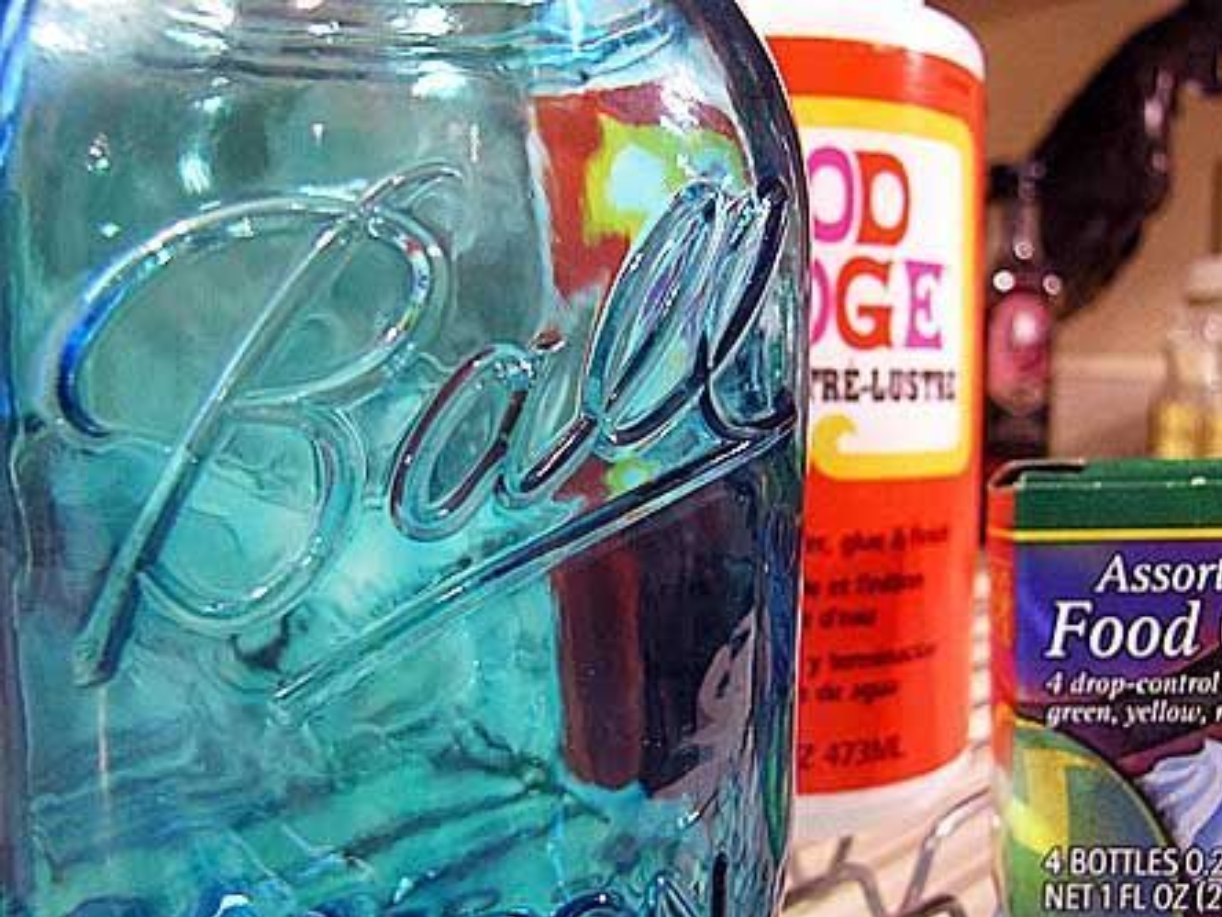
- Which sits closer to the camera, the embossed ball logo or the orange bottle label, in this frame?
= embossed ball logo
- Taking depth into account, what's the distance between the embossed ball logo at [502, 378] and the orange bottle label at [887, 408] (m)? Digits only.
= 0.090
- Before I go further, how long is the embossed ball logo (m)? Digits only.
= 0.082
